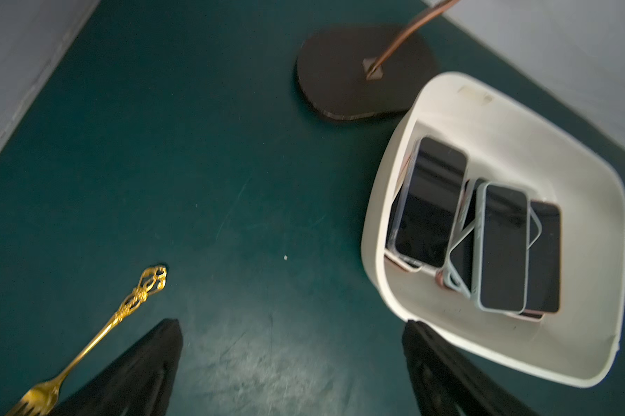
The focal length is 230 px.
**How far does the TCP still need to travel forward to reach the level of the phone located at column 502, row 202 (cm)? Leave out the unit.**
22.4

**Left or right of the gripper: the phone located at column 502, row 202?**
right

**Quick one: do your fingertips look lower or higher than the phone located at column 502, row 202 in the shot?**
lower

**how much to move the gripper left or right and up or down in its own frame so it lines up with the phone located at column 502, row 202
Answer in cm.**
right: 28.8 and down: 5.8

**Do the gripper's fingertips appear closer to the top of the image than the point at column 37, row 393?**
yes

